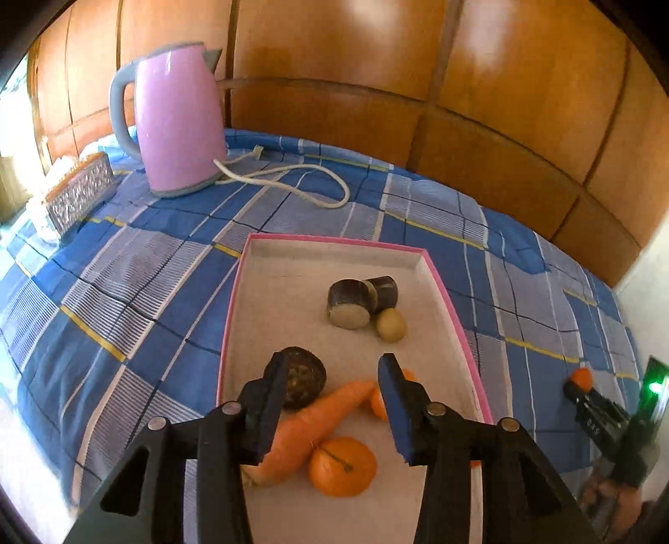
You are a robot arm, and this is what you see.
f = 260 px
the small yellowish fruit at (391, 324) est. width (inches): 1.0
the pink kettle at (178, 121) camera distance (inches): 9.7
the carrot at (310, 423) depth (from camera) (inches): 5.5
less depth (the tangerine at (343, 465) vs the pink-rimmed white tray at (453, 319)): tangerine
